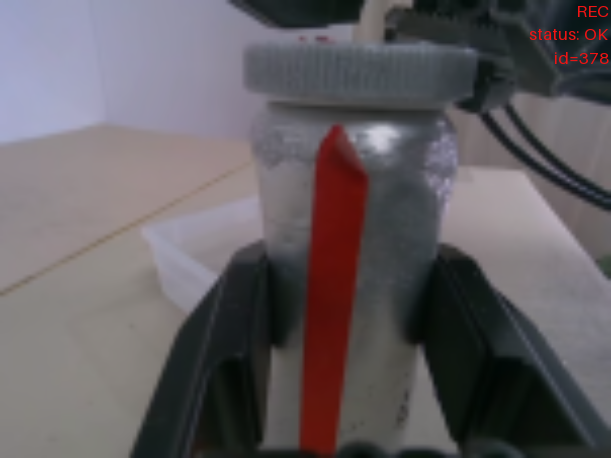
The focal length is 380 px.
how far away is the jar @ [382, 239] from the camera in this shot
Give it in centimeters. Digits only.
6.9

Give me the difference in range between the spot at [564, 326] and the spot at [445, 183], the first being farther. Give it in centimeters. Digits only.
15.8

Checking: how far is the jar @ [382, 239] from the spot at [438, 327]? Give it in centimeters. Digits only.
2.4

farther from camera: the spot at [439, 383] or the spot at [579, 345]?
spot at [579, 345]

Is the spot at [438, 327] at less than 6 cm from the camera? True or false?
false

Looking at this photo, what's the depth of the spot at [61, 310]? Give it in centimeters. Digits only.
21.8

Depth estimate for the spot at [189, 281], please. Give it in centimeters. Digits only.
20.6

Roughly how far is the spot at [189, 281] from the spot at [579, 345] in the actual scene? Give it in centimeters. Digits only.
22.6

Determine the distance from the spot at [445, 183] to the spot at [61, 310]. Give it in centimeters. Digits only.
23.1

